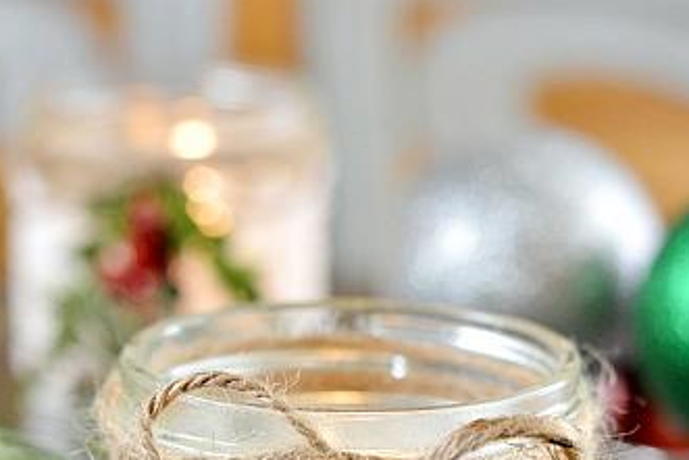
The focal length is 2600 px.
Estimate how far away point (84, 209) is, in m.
0.728
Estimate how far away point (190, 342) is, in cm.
51.6
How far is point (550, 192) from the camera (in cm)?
73.5
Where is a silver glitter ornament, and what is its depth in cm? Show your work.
Position in the image: (531, 236)
Edges: (400, 225), (658, 244)
Span in pixels = √((658 - 400)² + (244 - 225)²) = 259 px
Physical span ≈ 7.3 cm
Distance = focal length × physical span / span in pixels = 2600 × 7.3 / 259 = 73.3 cm
